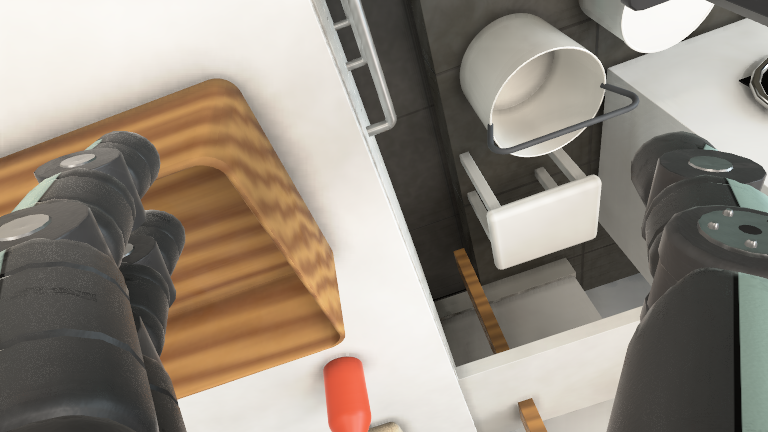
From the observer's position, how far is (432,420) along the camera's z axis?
4.081ft

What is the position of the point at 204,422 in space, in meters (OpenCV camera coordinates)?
(-0.409, 0.470, 0.996)

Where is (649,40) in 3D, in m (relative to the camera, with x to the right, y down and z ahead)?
(0.710, -0.469, 1.168)

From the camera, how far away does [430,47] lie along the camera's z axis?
1.312 m

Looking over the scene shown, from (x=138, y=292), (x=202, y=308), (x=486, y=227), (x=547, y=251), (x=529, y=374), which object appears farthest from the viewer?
(x=486, y=227)

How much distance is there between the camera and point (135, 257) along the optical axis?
5.21 inches

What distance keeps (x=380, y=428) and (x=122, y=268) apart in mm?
1186

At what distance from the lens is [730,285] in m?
0.073

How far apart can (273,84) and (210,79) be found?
0.221 feet

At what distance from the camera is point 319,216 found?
0.649 metres

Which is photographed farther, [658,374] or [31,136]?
[31,136]

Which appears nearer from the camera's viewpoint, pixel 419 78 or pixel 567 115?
pixel 567 115

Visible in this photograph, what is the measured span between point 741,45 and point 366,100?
3.901 ft

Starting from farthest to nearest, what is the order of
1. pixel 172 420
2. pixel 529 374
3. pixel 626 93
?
pixel 529 374, pixel 626 93, pixel 172 420

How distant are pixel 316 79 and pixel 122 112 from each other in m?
0.216

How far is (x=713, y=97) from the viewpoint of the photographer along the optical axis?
4.032ft

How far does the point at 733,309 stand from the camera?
0.068 meters

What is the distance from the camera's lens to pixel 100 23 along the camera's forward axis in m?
0.427

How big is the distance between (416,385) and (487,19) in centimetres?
104.4

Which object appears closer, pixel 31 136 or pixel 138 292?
pixel 138 292

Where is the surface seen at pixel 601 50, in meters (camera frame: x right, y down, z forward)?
(0.712, -0.542, 1.432)

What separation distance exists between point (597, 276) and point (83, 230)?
2.574 meters

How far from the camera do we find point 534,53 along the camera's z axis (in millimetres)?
1094
